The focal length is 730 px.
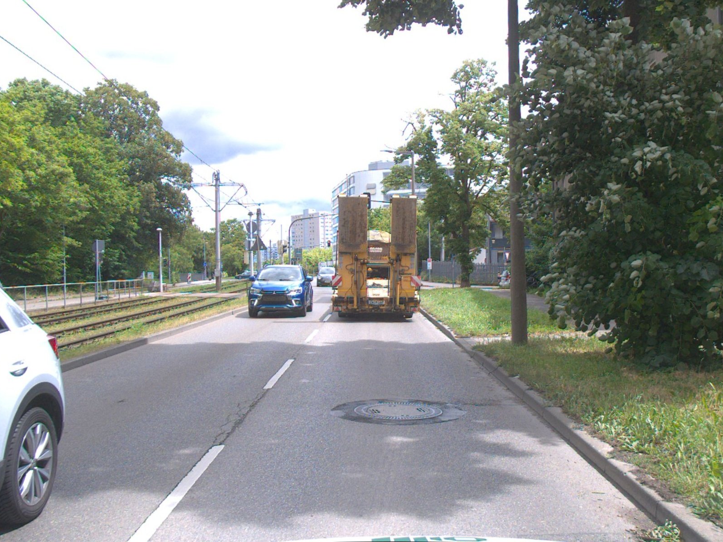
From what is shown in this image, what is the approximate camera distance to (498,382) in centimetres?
979

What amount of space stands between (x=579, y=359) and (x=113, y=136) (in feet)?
198

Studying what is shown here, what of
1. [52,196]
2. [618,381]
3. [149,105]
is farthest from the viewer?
[149,105]

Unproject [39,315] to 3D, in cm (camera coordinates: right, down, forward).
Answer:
(-208, 27, 481)

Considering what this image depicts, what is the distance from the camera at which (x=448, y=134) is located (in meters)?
41.6

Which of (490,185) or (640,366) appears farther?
(490,185)

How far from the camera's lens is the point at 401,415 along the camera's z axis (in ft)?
24.8

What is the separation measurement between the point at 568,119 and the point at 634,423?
4670mm

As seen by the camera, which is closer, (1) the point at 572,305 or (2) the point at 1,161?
(1) the point at 572,305

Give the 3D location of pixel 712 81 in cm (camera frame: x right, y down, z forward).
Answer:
(452, -233, 923)

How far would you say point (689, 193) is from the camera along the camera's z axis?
833cm

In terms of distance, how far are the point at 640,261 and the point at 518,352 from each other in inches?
111

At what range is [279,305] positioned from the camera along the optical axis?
2290 centimetres

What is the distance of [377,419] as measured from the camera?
24.1 feet

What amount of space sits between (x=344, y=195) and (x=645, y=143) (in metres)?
12.1

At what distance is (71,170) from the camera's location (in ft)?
164

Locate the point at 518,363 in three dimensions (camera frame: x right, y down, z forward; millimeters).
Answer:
(2149, 1205, 9888)

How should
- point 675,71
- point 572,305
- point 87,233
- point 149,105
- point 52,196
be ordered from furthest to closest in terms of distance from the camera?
point 149,105, point 87,233, point 52,196, point 572,305, point 675,71

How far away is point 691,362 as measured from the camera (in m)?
9.13

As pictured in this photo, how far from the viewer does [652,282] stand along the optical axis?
9.03 m

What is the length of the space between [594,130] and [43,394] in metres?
7.45

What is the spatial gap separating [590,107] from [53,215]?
4441 cm

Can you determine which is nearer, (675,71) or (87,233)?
(675,71)
